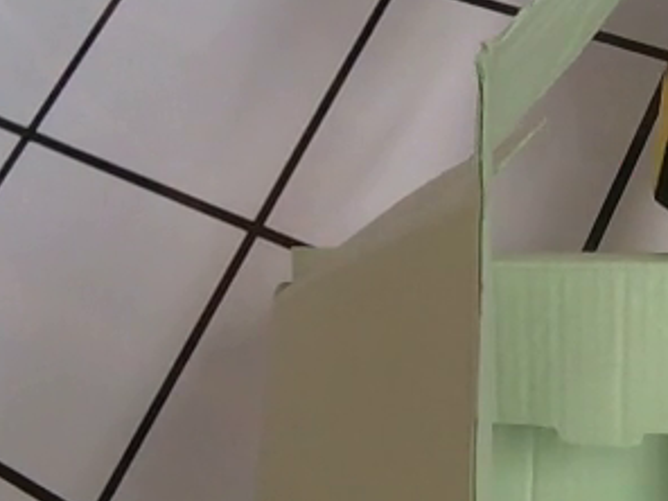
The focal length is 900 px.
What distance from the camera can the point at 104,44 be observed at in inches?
13.36

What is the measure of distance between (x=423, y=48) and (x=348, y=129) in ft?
0.120

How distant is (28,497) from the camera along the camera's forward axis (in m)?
0.281

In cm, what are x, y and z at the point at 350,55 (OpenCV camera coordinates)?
(0.6, -6.5, 30.2)

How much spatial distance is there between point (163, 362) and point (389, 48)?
0.406 feet

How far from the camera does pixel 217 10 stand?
328 mm

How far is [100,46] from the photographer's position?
33.9 centimetres

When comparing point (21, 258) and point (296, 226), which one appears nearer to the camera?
point (296, 226)

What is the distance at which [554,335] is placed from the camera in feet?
0.630

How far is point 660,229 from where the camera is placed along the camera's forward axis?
0.246m

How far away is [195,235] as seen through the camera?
296 millimetres

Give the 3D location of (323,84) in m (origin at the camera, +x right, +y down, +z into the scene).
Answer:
(-0.003, -0.055, 0.302)

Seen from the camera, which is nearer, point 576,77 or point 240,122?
point 576,77

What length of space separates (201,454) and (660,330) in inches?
5.59

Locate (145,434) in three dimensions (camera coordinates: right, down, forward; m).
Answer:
(-0.055, 0.055, 0.276)

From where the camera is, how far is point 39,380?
0.295m

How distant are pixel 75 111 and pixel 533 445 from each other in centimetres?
20.1

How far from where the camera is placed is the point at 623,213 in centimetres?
25.1

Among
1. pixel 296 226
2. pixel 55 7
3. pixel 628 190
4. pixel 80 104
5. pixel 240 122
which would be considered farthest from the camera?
pixel 55 7

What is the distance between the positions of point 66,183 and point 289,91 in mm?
83

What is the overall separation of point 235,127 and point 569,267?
0.492ft

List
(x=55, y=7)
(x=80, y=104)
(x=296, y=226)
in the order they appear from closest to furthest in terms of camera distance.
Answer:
(x=296, y=226) → (x=80, y=104) → (x=55, y=7)

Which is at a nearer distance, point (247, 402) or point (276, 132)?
point (247, 402)
